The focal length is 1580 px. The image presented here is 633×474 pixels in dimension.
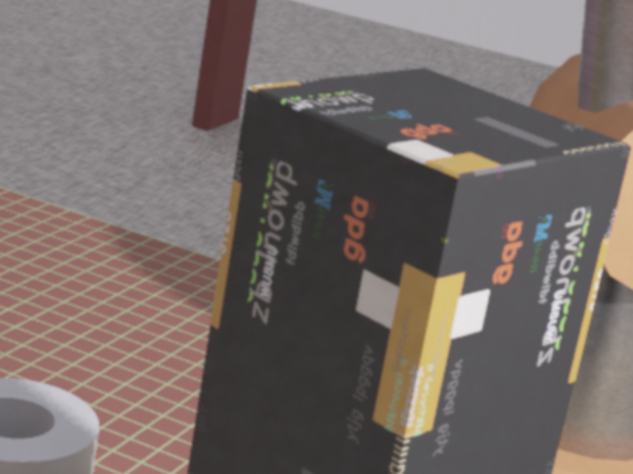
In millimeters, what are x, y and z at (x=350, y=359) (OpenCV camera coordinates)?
(8, 30, 387)

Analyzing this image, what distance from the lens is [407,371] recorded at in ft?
1.228

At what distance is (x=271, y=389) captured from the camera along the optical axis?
40.8 cm

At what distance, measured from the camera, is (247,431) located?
1.366 feet

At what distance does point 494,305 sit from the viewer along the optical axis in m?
0.385

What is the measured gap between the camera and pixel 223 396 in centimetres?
42.1

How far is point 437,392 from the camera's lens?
38.1 centimetres

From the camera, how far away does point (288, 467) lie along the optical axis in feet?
1.337

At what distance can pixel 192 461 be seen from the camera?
1.424ft

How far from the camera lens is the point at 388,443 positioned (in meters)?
0.382
